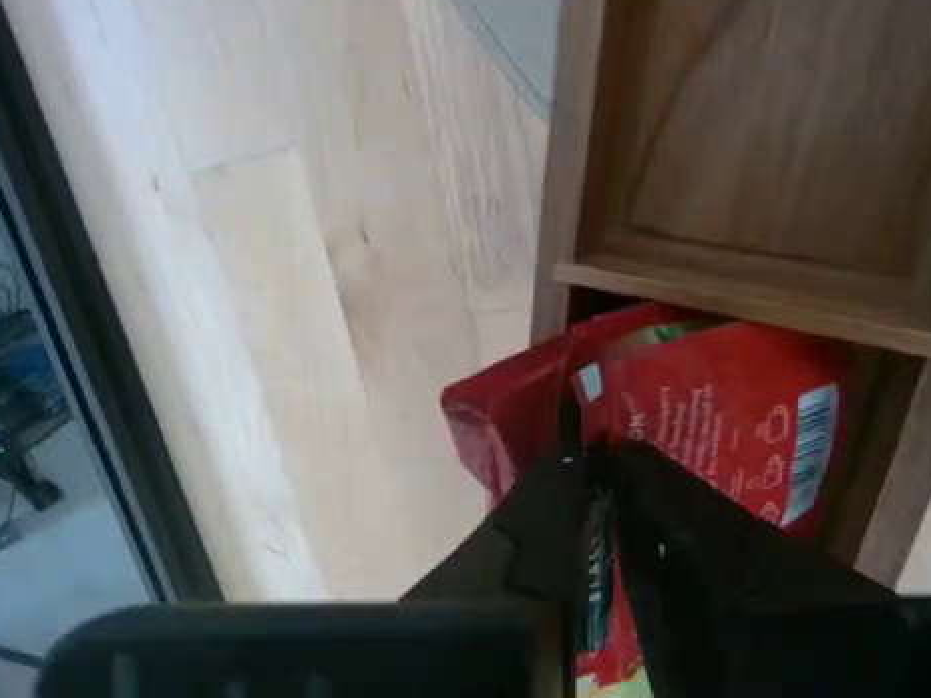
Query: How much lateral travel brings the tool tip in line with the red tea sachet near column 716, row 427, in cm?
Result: 2.3cm to the right
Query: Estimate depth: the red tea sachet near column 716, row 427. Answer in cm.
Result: 11.6cm
